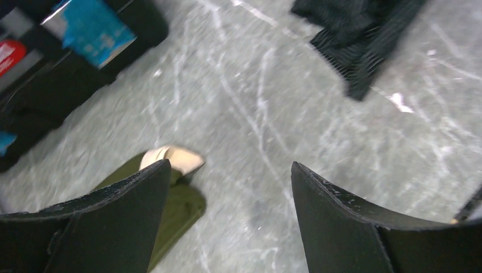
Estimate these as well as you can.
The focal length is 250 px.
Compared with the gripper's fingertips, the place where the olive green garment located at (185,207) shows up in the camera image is lower.
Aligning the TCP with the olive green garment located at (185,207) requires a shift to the left.
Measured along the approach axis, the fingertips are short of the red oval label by 0.175m.
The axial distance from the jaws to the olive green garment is 0.055m.
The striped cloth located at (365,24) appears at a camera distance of 0.291m.
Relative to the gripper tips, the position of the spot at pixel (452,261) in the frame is lower.
